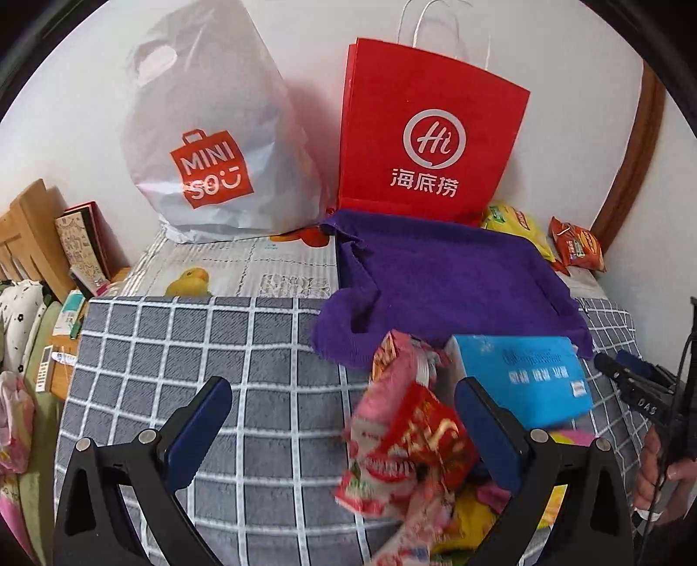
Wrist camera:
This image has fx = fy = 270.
The picture puts the red paper bag at (431, 131) at a depth of 10.6in.
Between the white plastic bag at (205, 144) and the surface at (556, 430), the one more in the foreground is the surface at (556, 430).
The actual distance between the white plastic bag at (205, 144) and the red paper bag at (431, 131) is close to 10.5in.
The surface at (360, 183) sits 13.0in from the camera.
